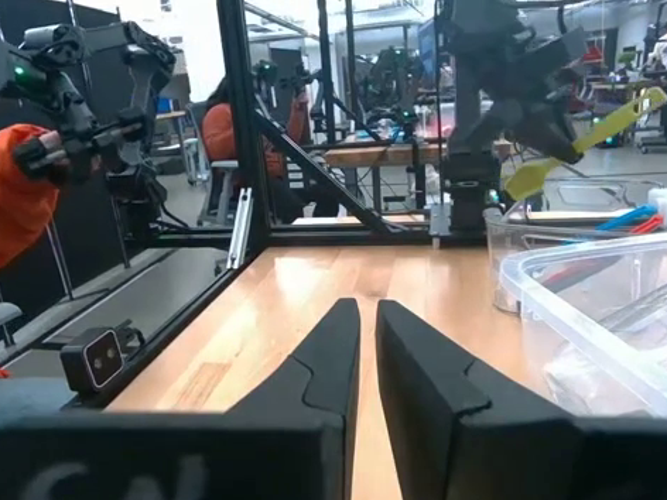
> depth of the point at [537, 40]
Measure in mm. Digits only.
494
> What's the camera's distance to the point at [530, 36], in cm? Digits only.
49.5
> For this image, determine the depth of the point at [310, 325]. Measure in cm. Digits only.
55.0
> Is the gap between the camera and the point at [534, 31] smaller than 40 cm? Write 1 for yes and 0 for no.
0
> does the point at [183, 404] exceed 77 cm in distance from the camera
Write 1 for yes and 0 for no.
0
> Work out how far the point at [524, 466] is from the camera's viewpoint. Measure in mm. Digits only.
45
